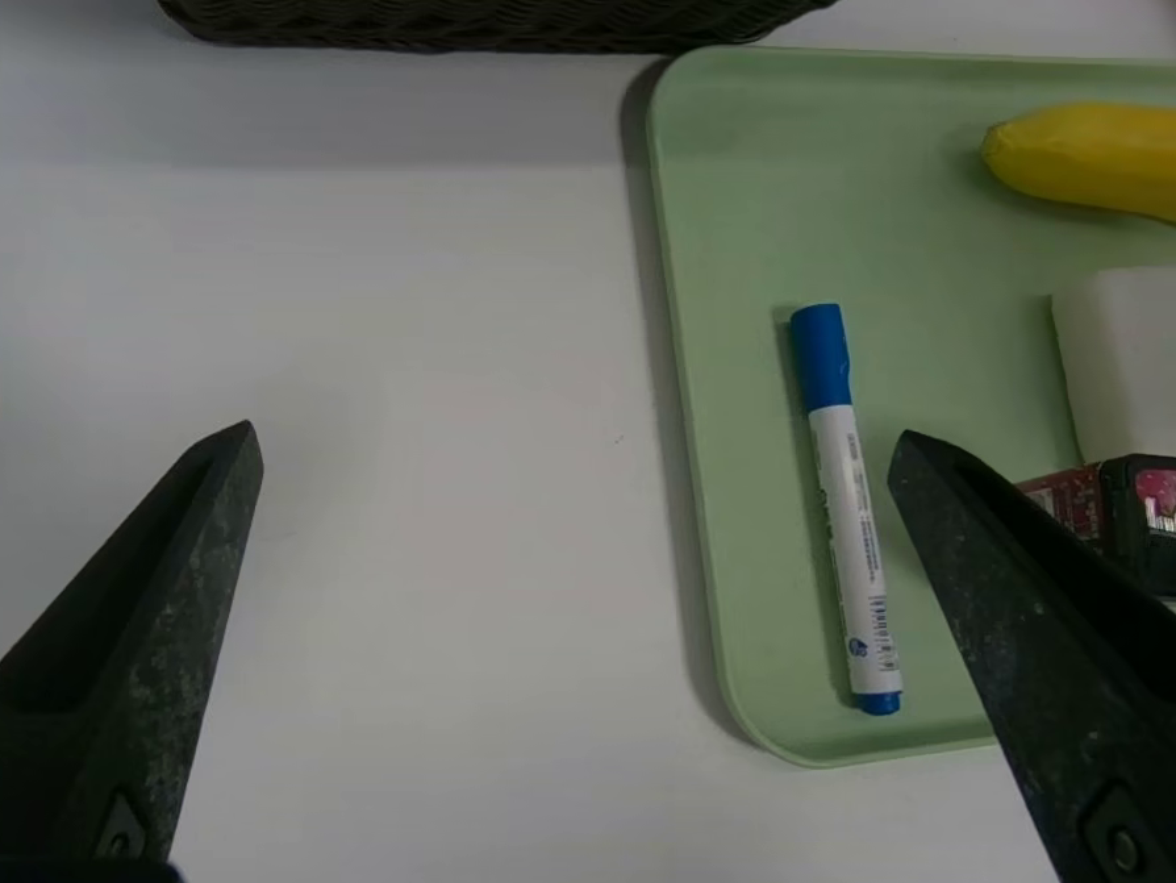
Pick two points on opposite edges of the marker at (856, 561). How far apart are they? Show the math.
True size ≈ 14.4 cm
Edges: (812, 306), (883, 715)
Apparent size = √((883 − 812)² + (715 − 306)²) = 415 px
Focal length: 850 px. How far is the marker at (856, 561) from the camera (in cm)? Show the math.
Distance from the camera = focal length × true size ÷ apparent size = 850 × 14.4 ÷ 415 = 29.5 cm
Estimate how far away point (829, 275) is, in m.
0.327
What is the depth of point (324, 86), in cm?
31.0
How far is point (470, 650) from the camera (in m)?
0.279
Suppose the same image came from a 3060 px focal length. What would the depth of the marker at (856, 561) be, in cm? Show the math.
Distance from the camera = focal length × true size ÷ apparent size = 3060 × 14.4 ÷ 415 = 106.2 cm
